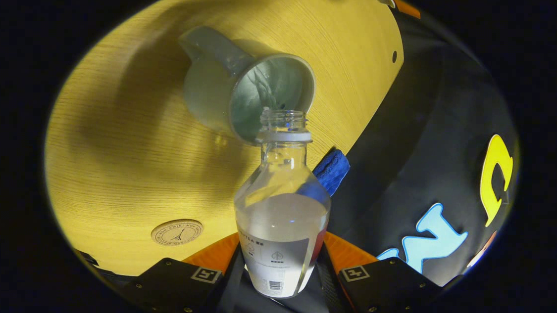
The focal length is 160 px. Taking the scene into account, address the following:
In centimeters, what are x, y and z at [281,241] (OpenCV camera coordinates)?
(0.2, 5.3, 7.5)

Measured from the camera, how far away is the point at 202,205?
0.19 m

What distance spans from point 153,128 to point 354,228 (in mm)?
521

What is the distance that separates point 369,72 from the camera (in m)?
0.27

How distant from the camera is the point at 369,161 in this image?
1.329ft

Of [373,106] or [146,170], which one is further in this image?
[373,106]

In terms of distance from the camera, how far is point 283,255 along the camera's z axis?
0.255ft

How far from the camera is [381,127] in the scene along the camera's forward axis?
39.3 cm

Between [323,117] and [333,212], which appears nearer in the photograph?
[323,117]

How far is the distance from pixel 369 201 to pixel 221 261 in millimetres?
434

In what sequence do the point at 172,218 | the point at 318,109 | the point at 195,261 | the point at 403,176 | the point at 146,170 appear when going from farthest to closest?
the point at 403,176 → the point at 318,109 → the point at 172,218 → the point at 146,170 → the point at 195,261

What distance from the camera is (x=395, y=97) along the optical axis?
36.6 cm

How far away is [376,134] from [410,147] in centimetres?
11.8

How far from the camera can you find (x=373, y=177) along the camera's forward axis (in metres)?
0.39

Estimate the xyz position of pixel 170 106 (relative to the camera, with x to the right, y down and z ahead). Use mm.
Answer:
(-86, -46, 98)

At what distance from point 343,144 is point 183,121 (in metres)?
0.38

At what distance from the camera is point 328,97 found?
25.6 centimetres
